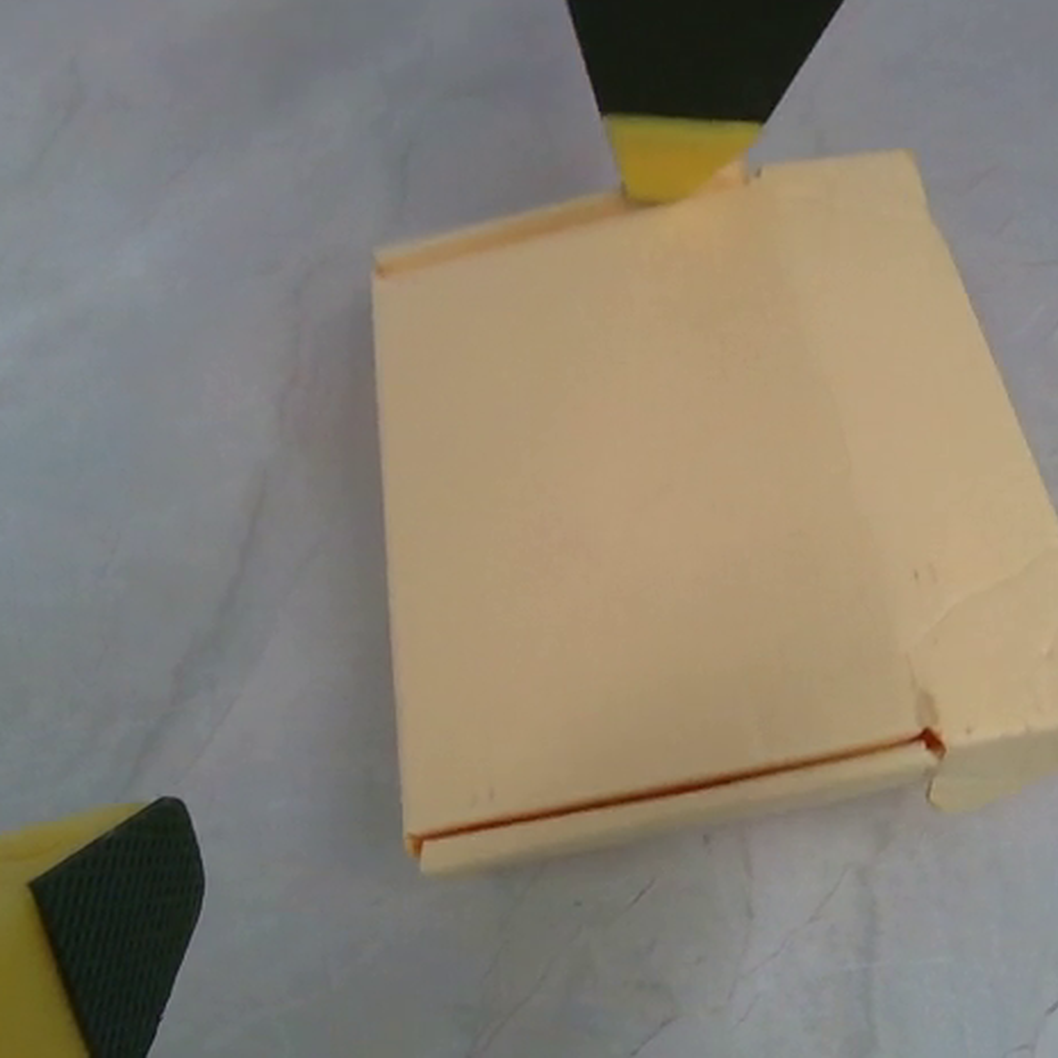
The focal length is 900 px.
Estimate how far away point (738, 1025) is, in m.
0.192
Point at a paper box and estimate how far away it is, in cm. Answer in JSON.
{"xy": [660, 513], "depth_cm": 18.8}
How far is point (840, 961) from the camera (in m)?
0.196
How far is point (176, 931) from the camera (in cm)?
8.9
